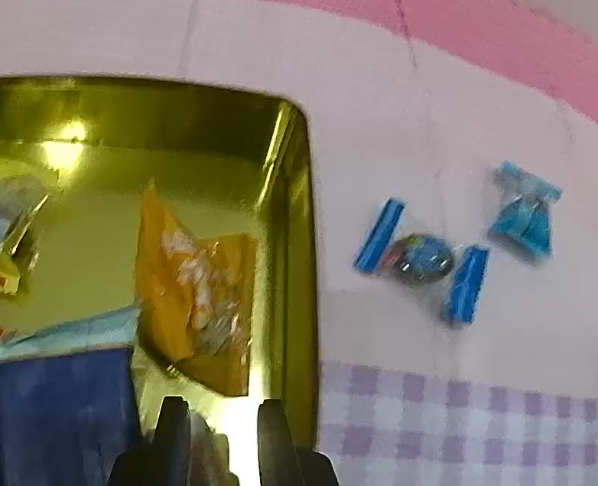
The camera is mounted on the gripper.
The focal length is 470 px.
is the point at (450, 345) closer than 500 millimeters to the camera

yes

Between the point at (190, 360) and the point at (589, 311), what's closest to the camera? Tell me briefly.

The point at (190, 360), by the look of it.

How far away does the point at (4, 246) sit from the point where this was shot? Tell me briefly.

I'd say 166 millimeters.

Work out whether the point at (255, 7) or the point at (54, 152) is the more distant one. Tell me briefly.

The point at (255, 7), I'd say.

If I'm looking through this camera, how far away is the point at (521, 370)? Tell me briefly.

Close to 223 millimeters.

